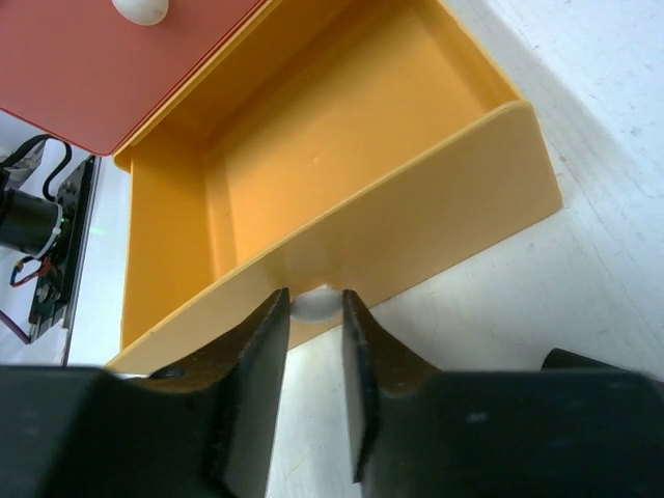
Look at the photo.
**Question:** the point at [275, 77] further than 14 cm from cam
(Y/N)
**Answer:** Y

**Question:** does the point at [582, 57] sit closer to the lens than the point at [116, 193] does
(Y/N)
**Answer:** Y

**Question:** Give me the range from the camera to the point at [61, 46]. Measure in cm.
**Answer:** 17.4

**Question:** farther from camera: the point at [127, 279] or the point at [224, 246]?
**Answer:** point at [224, 246]

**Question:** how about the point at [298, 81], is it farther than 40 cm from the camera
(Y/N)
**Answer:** N

